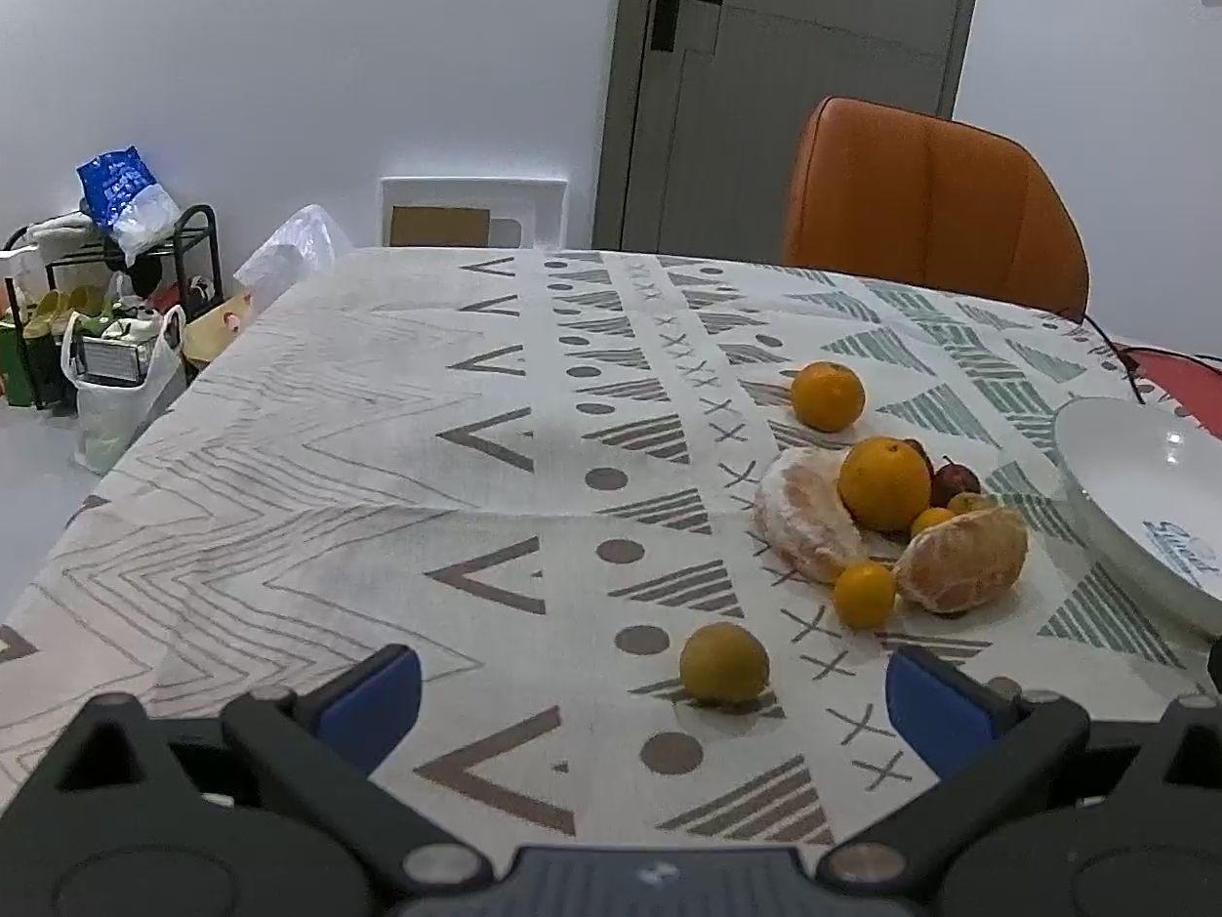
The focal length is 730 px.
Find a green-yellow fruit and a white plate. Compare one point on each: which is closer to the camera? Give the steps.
Green-yellow fruit: pixel (724, 666), depth ≈ 21.4 cm
White plate: pixel (1175, 508), depth ≈ 35.1 cm
Comparison: 21.4 < 35.1
Answer: green-yellow fruit
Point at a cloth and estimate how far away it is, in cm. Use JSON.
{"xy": [503, 464], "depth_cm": 31.1}
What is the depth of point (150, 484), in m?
0.26
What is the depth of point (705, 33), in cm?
147.2
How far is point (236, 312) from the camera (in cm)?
148.6
